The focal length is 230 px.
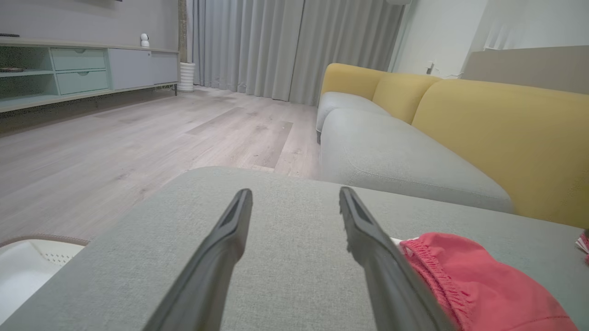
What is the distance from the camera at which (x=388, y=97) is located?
214.8 cm

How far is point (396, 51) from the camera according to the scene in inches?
123.67

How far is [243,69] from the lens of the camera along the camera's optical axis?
11.780ft

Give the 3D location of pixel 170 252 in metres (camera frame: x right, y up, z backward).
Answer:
(-0.144, -0.089, -0.258)

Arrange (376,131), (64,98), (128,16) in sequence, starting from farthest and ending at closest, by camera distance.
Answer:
1. (128,16)
2. (64,98)
3. (376,131)

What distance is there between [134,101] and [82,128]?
920 millimetres

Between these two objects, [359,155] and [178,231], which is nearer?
[178,231]

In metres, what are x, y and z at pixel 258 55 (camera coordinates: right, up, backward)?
(-0.565, 1.876, -3.483)

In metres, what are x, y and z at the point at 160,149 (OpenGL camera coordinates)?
(-0.801, 0.160, -1.334)

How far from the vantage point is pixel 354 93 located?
108.60 inches

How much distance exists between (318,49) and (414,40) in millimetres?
1365

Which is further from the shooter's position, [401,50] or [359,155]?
[401,50]

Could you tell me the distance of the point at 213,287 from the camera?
0.205 ft

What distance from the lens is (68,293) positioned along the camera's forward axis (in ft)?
0.671

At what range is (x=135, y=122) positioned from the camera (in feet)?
5.461

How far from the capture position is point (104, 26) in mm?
1947

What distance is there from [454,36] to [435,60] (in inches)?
10.11

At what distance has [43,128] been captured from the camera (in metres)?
1.320

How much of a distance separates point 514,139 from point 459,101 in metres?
0.445

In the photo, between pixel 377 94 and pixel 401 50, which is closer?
pixel 377 94

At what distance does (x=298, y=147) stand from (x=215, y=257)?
1.708 meters

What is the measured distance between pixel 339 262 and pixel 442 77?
2.212 meters

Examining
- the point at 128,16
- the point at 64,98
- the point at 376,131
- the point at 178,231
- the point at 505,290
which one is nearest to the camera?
the point at 505,290
